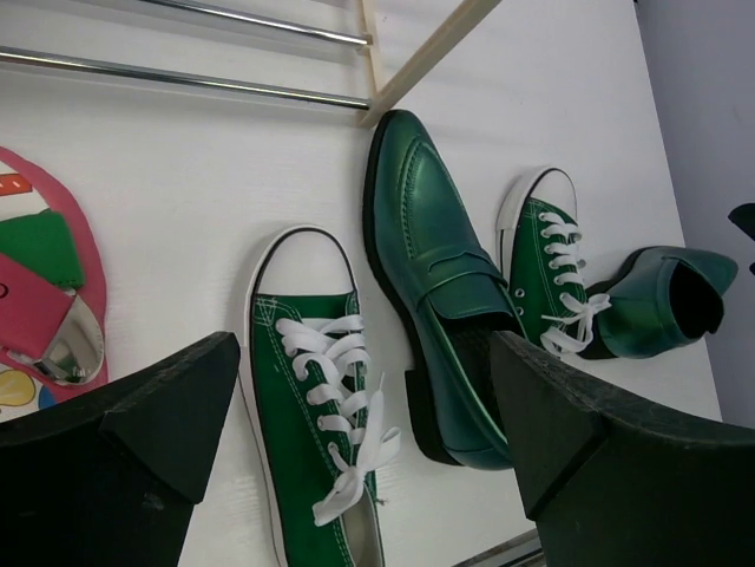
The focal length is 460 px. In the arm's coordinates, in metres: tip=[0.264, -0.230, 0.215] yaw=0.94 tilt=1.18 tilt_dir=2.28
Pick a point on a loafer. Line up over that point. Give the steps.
Loafer: pixel (444, 286)
Where the gripper would land: (231, 373)
Offset right in the picture ≈ 0.129 m
Offset up in the picture ≈ 0.059 m
Picture right, in the arm's axes = (cos(yaw), sin(yaw)) = (cos(0.94), sin(0.94)) = (0.590, 0.808)
Picture up, in the arm's axes = (-sin(yaw), cos(yaw)) = (-0.808, 0.590)
Move = offset right × picture right + offset up × picture up = 0.129 × (0.590, 0.808) + 0.059 × (-0.808, 0.590) = (0.028, 0.139) m
New position = tip + move = (0.264, -0.230) + (0.028, 0.139) = (0.292, -0.091) m
Distance to move = √(0.028² + 0.139²) = 0.142 m
Already lined up (within 0.02 m)? 0.142 ≥ 0.02, so no
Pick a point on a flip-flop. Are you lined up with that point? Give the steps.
Flip-flop: pixel (53, 289)
Where the gripper would land: (231, 373)
Offset right in the picture ≈ -0.103 m
Offset up in the picture ≈ 0.035 m
Picture right, in the arm's axes = (cos(yaw), sin(yaw)) = (cos(0.94), sin(0.94)) = (0.590, 0.808)
Picture up, in the arm's axes = (-sin(yaw), cos(yaw)) = (-0.808, 0.590)
Move = offset right × picture right + offset up × picture up = -0.103 × (0.590, 0.808) + 0.035 × (-0.808, 0.590) = (-0.089, -0.063) m
New position = tip + move = (0.264, -0.230) + (-0.089, -0.063) = (0.175, -0.293) m
Distance to move = √((-0.089)² + (-0.063)²) = 0.109 m
Lined up (within 0.02 m)? 0.109 ≥ 0.02, so no
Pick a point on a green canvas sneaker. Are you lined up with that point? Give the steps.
Green canvas sneaker: pixel (323, 442)
Where the gripper would land: (231, 373)
Offset right in the picture ≈ 0.048 m
Offset up in the picture ≈ -0.045 m
Picture right, in the arm's axes = (cos(yaw), sin(yaw)) = (cos(0.94), sin(0.94)) = (0.590, 0.808)
Picture up, in the arm's axes = (-sin(yaw), cos(yaw)) = (-0.808, 0.590)
Move = offset right × picture right + offset up × picture up = 0.048 × (0.590, 0.808) + (-0.045) × (-0.808, 0.590) = (0.065, 0.012) m
New position = tip + move = (0.264, -0.230) + (0.065, 0.012) = (0.329, -0.218) m
Distance to move = √(0.065² + 0.012²) = 0.066 m
Lined up (within 0.02 m)? 0.066 ≥ 0.02, so no
